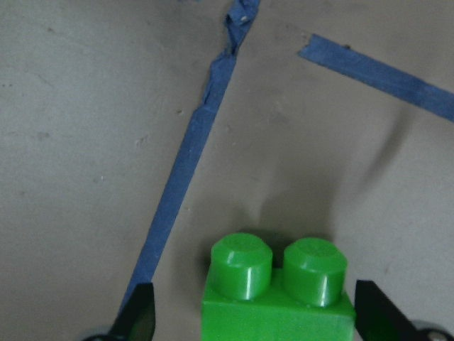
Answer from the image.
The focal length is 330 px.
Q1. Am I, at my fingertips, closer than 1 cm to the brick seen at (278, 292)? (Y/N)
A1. N

